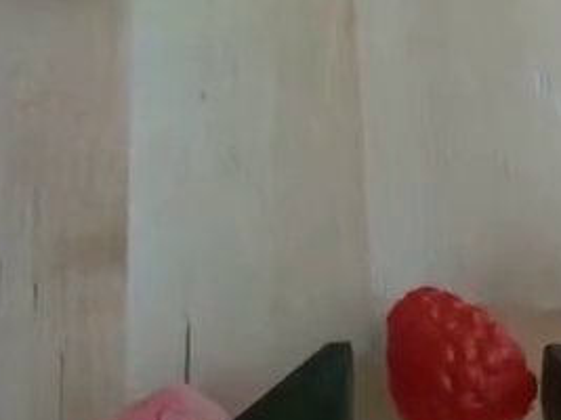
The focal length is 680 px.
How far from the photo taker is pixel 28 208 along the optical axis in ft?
0.47

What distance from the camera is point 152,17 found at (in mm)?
148

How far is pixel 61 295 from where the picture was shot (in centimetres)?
13.6

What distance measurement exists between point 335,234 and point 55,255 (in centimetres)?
5.3

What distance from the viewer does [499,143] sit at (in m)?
0.13

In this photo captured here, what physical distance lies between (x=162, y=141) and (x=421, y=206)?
5.2 cm

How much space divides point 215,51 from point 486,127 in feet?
0.18

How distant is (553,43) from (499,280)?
48 mm

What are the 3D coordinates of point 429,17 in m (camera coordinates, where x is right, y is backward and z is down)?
(0.030, -0.136, -0.038)

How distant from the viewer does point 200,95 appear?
141mm

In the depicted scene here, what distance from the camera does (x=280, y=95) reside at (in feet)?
0.45

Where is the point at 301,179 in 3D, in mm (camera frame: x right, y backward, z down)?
(4, -132, -6)

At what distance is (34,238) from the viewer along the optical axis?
0.14 m

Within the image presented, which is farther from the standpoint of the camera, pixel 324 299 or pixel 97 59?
pixel 97 59

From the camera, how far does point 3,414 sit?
0.435 ft

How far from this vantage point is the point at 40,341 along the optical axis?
0.442 feet

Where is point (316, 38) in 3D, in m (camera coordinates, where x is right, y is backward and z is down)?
(0.008, -0.139, -0.034)

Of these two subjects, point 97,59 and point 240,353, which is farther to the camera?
point 97,59

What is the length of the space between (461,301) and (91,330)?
6.9 cm

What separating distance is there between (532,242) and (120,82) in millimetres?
87

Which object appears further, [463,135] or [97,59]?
[97,59]
